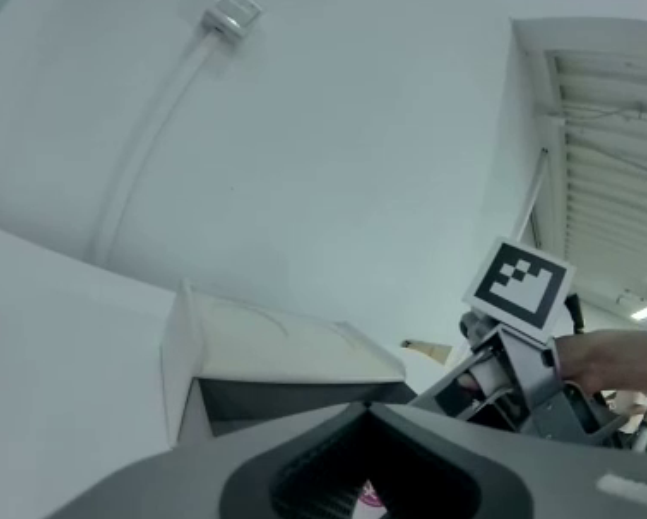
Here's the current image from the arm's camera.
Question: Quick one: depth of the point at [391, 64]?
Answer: 24.0 in

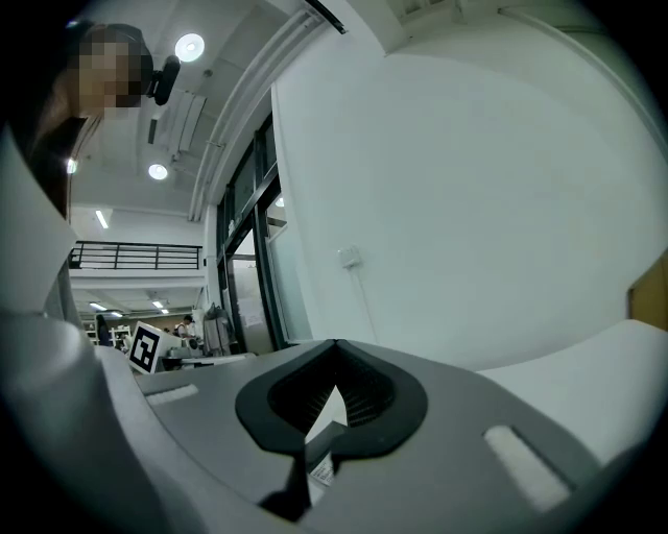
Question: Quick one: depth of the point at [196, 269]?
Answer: 153.3 in

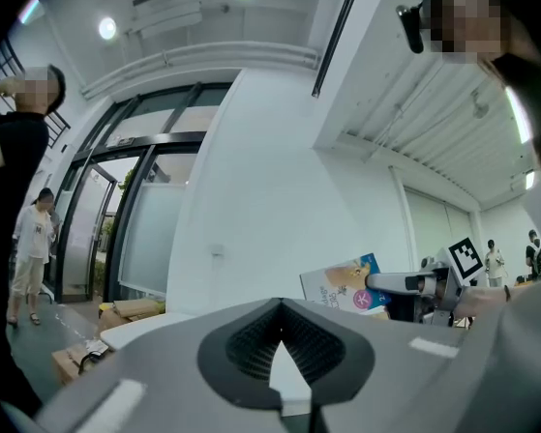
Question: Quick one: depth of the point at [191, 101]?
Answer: 92.9 in

